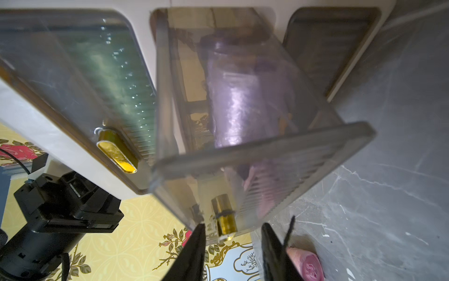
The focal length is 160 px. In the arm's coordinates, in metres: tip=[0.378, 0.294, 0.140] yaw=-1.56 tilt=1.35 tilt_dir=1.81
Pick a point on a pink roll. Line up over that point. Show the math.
Pink roll: pixel (304, 260)
Where the gripper would land: (403, 187)
Gap right in the picture ≈ -0.008 m
Gap up in the picture ≈ -0.162 m
Picture right, in the arm's axes = (cos(yaw), sin(yaw)) = (cos(-1.56), sin(-1.56)) = (0.011, -1.000)
Picture up, in the arm's axes = (-sin(yaw), cos(yaw)) = (1.000, 0.011)
Move = gap right × picture right + gap up × picture up = -0.008 × (0.011, -1.000) + (-0.162) × (1.000, 0.011) = (-0.162, 0.006) m
Target = tip + move = (0.378, 0.294) + (-0.162, 0.006) = (0.216, 0.300) m
Distance to move = √((-0.162)² + 0.006²) = 0.162 m
Lined up before moving (within 0.02 m)? 0.162 ≥ 0.02, so no
